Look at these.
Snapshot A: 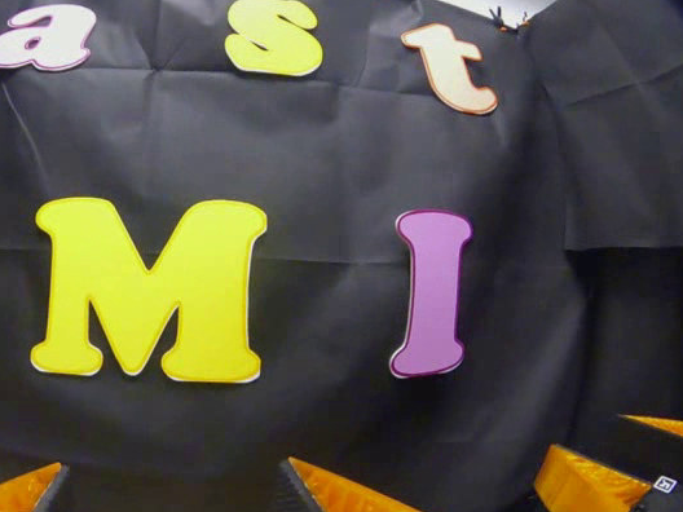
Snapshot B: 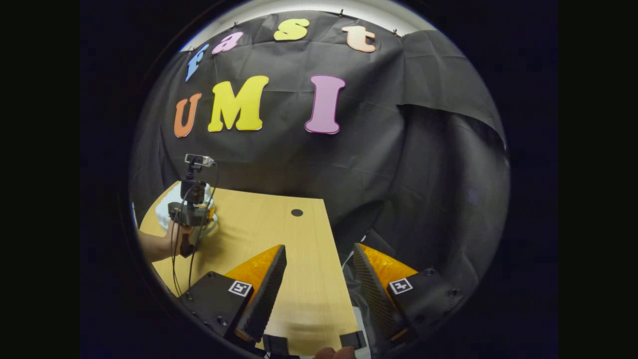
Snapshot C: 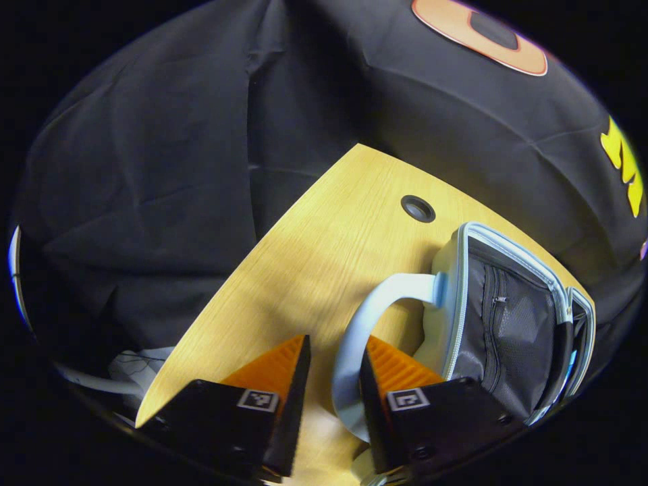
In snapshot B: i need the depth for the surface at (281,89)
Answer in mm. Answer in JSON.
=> {"value_mm": 582}
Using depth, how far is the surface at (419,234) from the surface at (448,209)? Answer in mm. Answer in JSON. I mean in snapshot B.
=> {"value_mm": 226}
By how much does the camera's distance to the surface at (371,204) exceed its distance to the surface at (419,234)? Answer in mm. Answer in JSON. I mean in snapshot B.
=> {"value_mm": 253}
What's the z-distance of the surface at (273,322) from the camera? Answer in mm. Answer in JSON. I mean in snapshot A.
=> {"value_mm": 564}
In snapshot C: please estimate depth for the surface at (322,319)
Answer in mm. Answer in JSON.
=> {"value_mm": 177}
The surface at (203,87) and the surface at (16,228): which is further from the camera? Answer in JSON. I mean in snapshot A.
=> {"value": "surface at (203,87)"}
